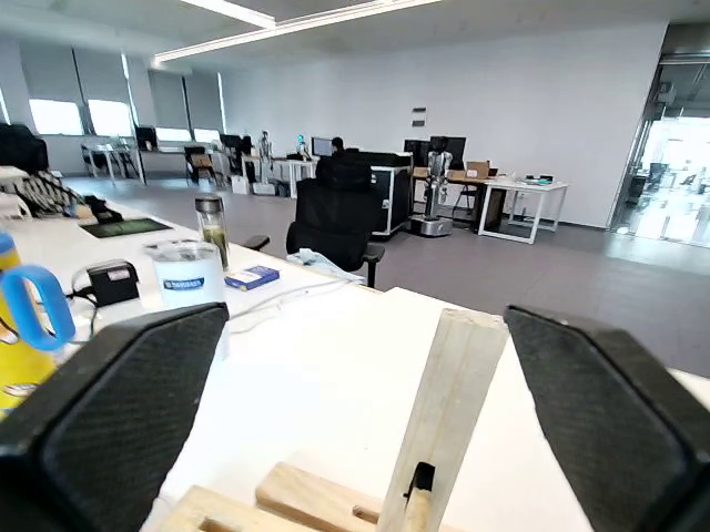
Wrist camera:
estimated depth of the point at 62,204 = 51.1 in
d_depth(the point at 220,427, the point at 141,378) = 13.1 in
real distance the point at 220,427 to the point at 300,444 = 3.9 in
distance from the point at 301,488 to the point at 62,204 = 62.0 in
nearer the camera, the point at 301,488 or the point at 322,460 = the point at 301,488
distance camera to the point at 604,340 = 2.4 in
